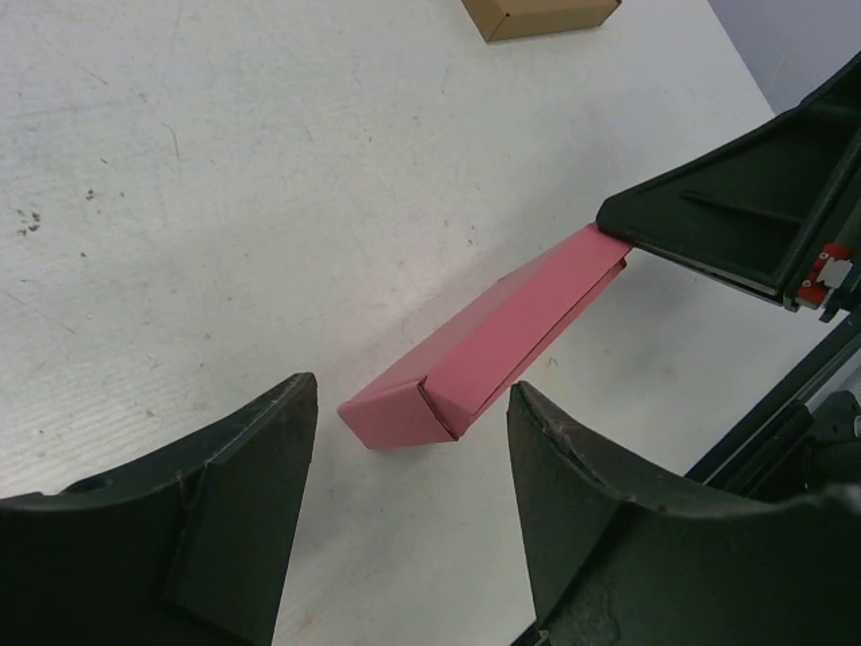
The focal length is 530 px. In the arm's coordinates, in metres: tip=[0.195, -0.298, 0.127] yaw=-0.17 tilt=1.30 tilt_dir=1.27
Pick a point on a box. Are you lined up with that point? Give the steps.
Box: pixel (428, 397)
Where the gripper would land if it went straight down: (312, 446)
Offset right in the picture ≈ 0.019 m
Offset up in the picture ≈ 0.007 m
Picture right, in the arm's axes = (cos(yaw), sin(yaw)) = (cos(-0.17), sin(-0.17)) = (0.986, -0.169)
Picture up, in the arm's axes = (-sin(yaw), cos(yaw)) = (0.169, 0.986)
Move = offset right × picture right + offset up × picture up = 0.019 × (0.986, -0.169) + 0.007 × (0.169, 0.986) = (0.020, 0.004) m
Goal = tip + move = (0.195, -0.298) + (0.020, 0.004) = (0.215, -0.294) m
Distance to move = √(0.020² + 0.004²) = 0.02040 m
Lined up (within 0.02 m)? 0.02040 ≥ 0.02, so no
